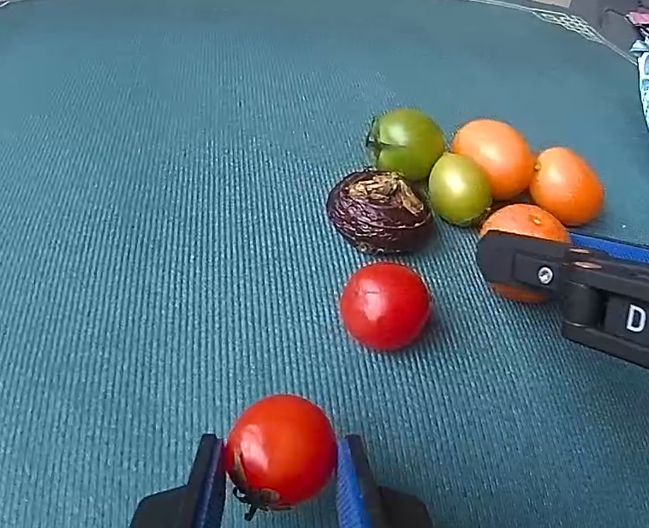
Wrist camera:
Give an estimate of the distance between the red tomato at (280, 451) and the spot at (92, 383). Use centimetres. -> The estimated distance from the spot at (92, 383) to the red tomato at (280, 451) is 7.5 cm.
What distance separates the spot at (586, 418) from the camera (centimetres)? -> From where the picture was taken, the spot at (586, 418) is about 17.2 cm away.
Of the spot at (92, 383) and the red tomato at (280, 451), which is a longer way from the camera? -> In terms of distance to the camera, between the spot at (92, 383) and the red tomato at (280, 451) the larger belongs to the spot at (92, 383).
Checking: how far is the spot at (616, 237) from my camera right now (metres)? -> From where the picture was taken, the spot at (616, 237) is about 0.251 m away.
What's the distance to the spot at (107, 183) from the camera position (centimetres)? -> The distance from the camera to the spot at (107, 183) is 21.6 cm.
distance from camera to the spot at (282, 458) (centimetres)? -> The spot at (282, 458) sits 10.9 cm from the camera.
